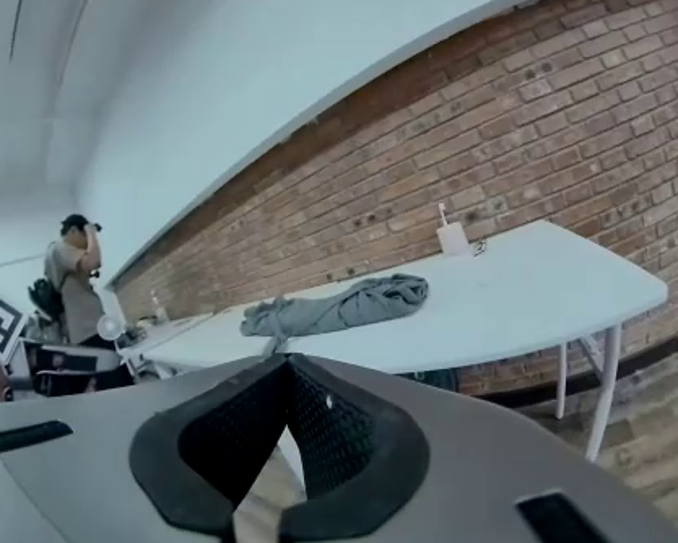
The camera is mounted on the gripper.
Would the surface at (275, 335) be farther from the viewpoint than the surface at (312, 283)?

No

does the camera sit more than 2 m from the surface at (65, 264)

No

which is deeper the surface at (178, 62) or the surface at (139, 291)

The surface at (139, 291)

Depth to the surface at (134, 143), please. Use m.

1.243 m

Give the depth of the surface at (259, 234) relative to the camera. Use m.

1.202 m

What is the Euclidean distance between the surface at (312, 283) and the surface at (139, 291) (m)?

2.272 m

